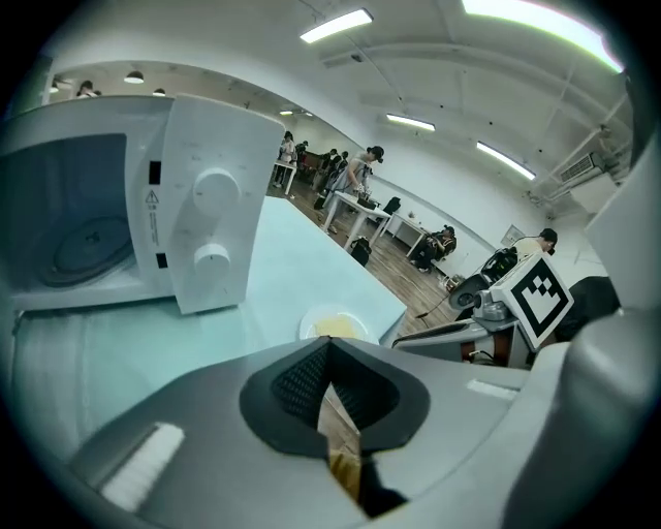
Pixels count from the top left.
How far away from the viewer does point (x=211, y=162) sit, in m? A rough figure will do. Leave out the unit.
0.1
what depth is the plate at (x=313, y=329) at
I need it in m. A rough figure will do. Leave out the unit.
0.3
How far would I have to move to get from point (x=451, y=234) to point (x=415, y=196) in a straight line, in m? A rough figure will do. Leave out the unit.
1.7
